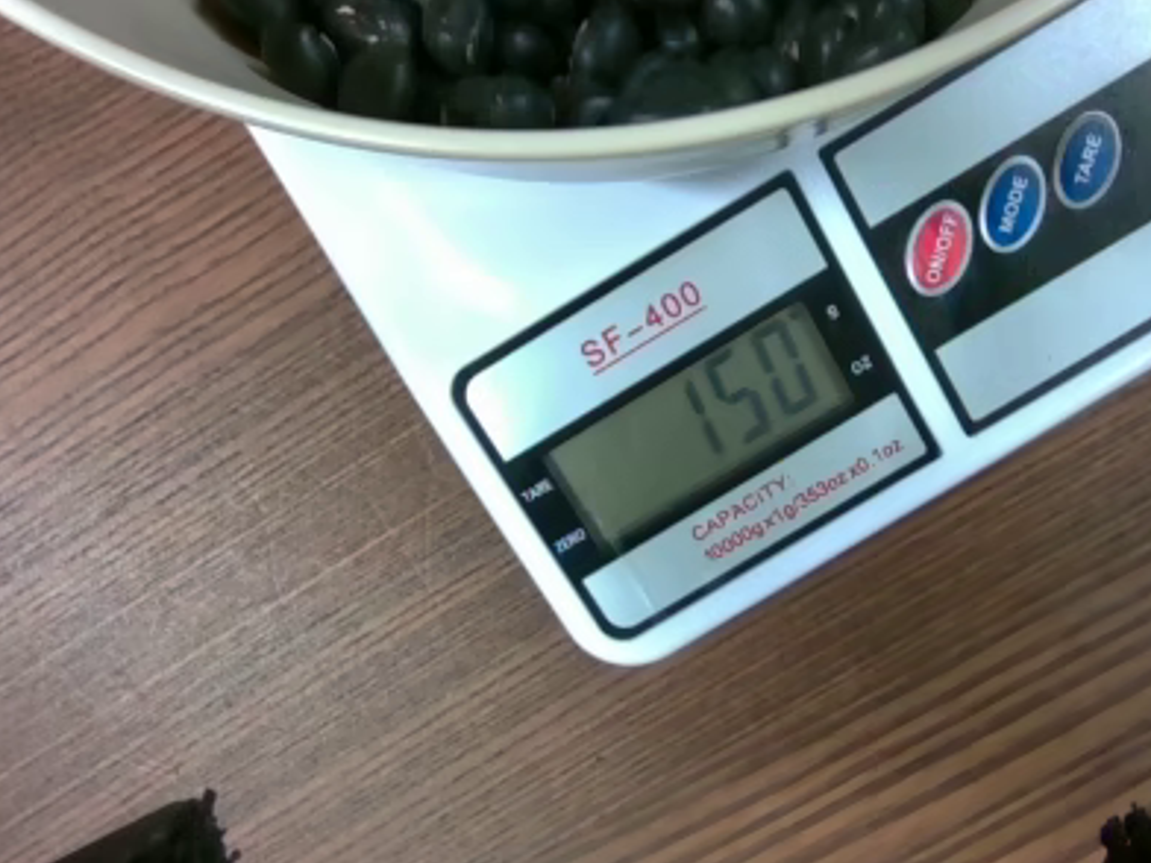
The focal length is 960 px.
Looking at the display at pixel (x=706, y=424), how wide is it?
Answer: 2.1 cm.
